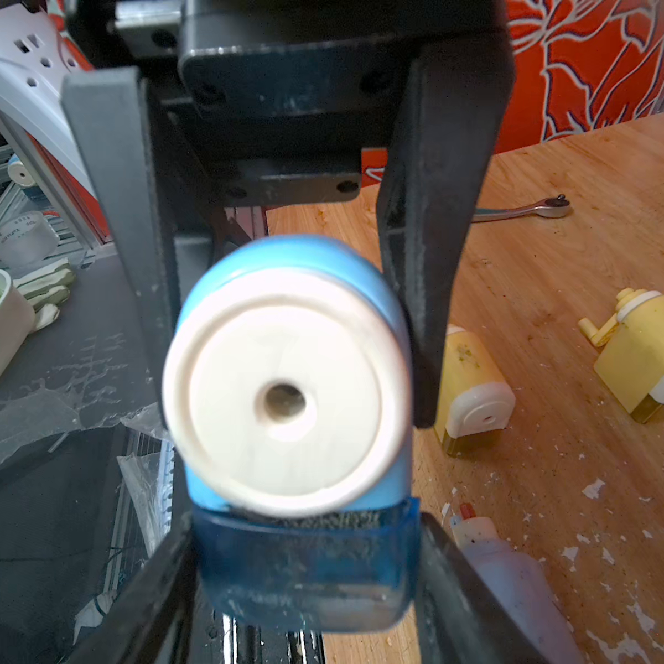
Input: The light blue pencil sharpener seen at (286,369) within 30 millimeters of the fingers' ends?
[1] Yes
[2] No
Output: [2] No
